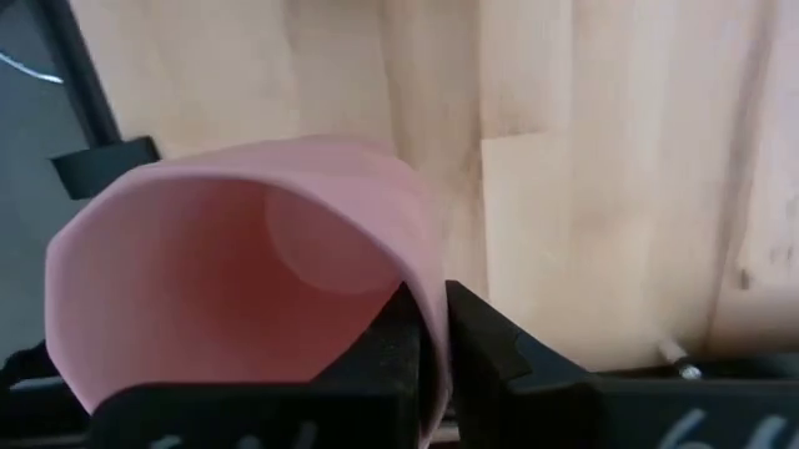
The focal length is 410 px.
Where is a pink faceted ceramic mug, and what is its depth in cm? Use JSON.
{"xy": [231, 263], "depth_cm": 14.5}
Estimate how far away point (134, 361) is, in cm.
10.7
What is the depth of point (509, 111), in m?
0.205
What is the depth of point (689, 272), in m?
0.235
